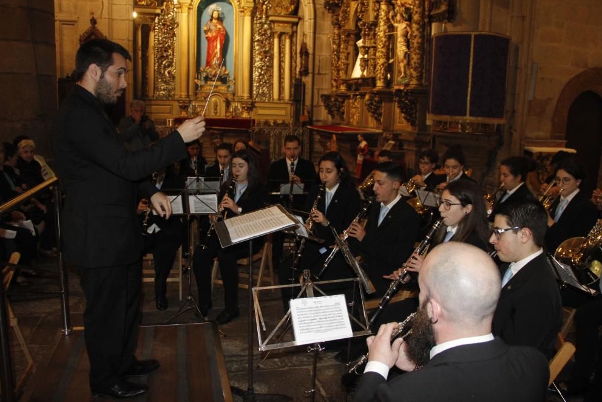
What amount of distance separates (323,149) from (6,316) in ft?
38.0

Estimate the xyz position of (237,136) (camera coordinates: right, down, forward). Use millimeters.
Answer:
(-1420, -1434, 12577)

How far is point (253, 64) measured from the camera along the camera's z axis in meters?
14.9

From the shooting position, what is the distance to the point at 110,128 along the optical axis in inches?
108

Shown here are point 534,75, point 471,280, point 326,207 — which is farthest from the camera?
point 534,75

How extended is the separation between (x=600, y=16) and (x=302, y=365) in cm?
673

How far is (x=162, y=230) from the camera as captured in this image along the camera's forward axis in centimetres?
516

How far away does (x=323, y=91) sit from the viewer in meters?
14.7

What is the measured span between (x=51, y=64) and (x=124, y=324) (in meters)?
4.46

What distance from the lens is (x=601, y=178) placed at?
782 cm

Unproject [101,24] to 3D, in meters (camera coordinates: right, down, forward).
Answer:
(-4.43, -3.90, 12.43)

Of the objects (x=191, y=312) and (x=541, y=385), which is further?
(x=191, y=312)

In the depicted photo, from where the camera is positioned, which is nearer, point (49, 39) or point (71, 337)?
point (71, 337)

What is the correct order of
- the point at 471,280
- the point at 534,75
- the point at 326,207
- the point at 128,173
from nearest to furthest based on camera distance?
the point at 471,280 < the point at 128,173 < the point at 326,207 < the point at 534,75

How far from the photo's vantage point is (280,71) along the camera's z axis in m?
15.0

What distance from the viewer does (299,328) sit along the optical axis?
8.20 ft

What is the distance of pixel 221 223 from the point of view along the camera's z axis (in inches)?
133

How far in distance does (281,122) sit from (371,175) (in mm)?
8597

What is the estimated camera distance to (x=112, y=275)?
9.22ft

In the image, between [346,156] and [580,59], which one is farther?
[346,156]

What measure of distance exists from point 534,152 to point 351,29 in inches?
257

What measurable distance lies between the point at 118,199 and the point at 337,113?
36.6 feet

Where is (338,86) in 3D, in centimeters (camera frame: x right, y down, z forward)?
(89, -272, 1333)
